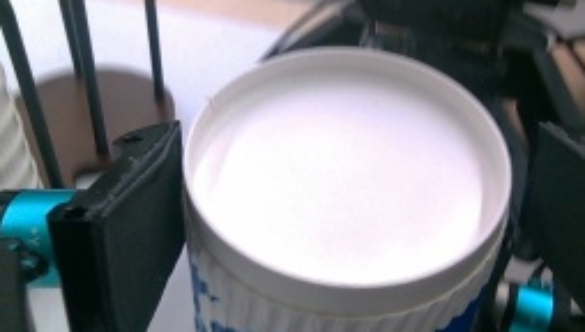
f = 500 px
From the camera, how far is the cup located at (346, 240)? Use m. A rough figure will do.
0.08 metres

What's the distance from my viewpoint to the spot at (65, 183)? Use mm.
279 millimetres

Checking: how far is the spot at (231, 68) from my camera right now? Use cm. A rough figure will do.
41 centimetres

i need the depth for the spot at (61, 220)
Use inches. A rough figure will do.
3 inches

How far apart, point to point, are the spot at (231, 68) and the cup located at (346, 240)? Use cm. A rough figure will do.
35 centimetres

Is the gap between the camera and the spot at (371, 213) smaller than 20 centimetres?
yes

